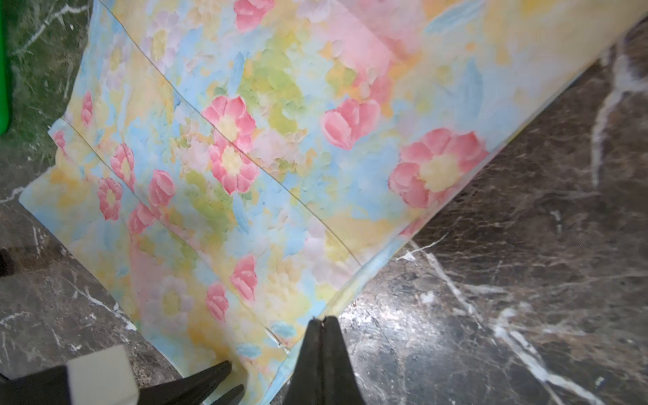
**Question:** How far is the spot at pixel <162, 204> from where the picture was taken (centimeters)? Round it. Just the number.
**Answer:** 20

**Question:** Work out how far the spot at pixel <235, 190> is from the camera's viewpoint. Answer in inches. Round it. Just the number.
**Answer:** 7

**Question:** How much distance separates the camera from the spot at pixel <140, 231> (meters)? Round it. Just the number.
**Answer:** 0.22

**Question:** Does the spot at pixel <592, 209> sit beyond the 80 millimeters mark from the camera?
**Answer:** Yes.

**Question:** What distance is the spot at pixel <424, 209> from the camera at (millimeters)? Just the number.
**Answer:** 136

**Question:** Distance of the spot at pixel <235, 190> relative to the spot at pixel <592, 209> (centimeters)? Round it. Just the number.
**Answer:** 21

